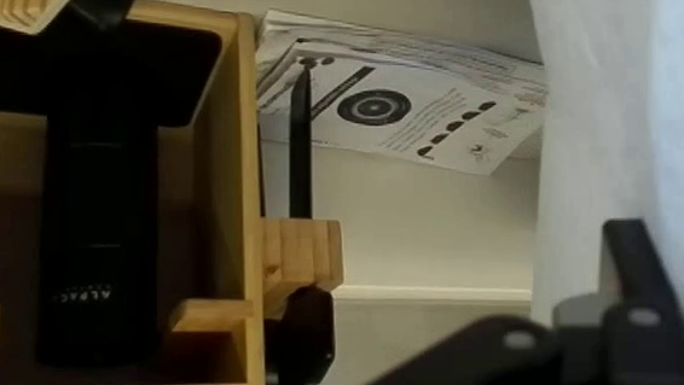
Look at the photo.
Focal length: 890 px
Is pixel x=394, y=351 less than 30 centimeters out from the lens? No
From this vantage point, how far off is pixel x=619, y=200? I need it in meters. ~0.162 meters
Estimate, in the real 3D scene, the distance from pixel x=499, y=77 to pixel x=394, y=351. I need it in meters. ~0.190 meters
